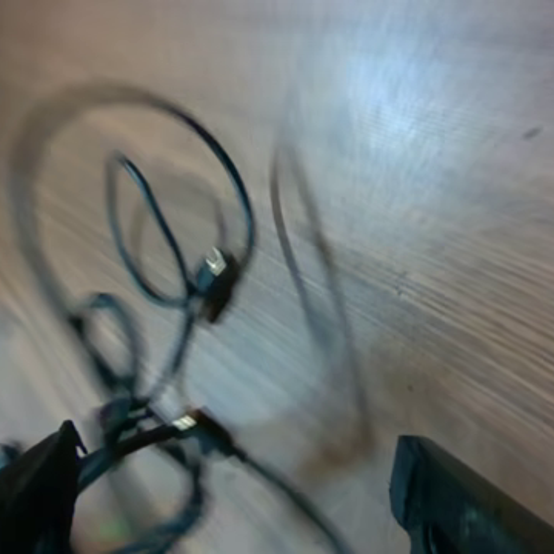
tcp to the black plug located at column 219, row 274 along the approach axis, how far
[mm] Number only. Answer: 212
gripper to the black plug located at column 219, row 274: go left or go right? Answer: left
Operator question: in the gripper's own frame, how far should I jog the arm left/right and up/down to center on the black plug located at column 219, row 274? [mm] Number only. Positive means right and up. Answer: -16, -58
